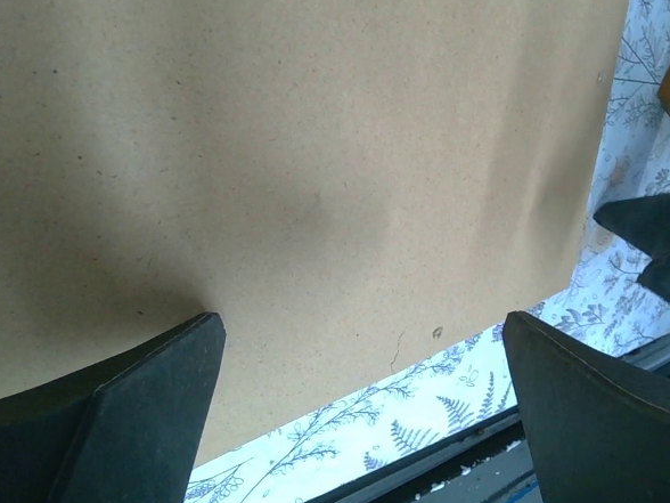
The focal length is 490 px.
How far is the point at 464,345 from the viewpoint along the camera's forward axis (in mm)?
245

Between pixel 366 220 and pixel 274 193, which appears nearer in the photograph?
pixel 274 193

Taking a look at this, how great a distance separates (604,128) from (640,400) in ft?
0.706

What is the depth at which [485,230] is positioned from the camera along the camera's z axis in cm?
21.9

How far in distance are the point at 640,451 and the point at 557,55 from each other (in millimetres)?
181

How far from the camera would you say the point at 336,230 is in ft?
0.560

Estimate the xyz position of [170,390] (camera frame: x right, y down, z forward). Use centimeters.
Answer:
(-3.7, 3.1, 11.3)

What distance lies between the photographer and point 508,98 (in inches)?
7.68

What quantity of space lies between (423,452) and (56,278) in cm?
20.7

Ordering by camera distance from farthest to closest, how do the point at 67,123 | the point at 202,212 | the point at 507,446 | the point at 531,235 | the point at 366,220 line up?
the point at 507,446, the point at 531,235, the point at 366,220, the point at 202,212, the point at 67,123

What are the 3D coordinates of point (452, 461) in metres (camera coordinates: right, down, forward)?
(0.071, 0.126, 0.289)

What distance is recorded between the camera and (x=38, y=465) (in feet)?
0.228

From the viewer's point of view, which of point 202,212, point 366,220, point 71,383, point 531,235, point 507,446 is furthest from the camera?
point 507,446

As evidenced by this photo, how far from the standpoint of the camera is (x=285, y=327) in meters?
0.174

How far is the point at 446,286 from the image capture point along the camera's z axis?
0.217 meters

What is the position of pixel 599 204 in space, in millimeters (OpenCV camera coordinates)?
(155, -27, 275)

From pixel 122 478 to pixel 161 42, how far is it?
0.096 meters

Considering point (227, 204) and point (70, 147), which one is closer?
point (70, 147)

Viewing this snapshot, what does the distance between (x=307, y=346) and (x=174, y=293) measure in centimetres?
5.6

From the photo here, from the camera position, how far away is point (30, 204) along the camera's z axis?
0.387ft

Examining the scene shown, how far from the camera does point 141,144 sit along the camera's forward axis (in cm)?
12.7

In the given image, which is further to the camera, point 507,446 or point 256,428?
point 507,446

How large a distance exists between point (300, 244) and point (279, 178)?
2.4cm
